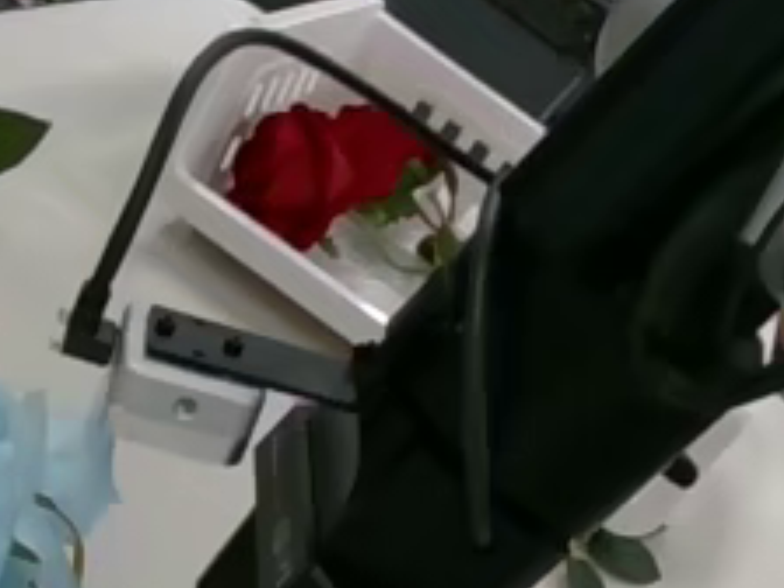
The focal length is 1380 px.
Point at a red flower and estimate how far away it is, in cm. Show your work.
Position in the image: (299, 173)
Opposite edges: (273, 113), (359, 206)
Apparent span = √((359 − 273)² + (206 − 113)²) = 127 px
Physical span ≈ 7.8 cm
Depth = focal length × physical span ÷ apparent span = 1380 × 7.8 ÷ 127 = 84.8 cm
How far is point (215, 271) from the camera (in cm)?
80.6
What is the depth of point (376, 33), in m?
0.967
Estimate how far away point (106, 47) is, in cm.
97.9
